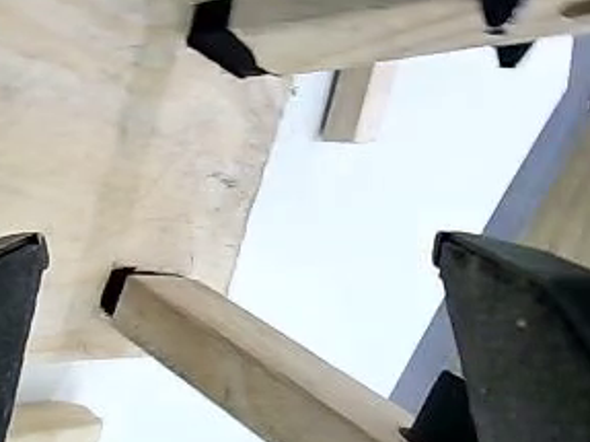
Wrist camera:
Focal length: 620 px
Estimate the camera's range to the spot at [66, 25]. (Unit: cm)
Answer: 17.3
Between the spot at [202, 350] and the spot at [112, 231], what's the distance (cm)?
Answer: 5.1
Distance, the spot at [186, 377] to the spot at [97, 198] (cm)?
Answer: 6.5
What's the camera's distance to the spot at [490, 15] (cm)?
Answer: 17.3
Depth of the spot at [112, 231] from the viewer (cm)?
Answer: 20.6
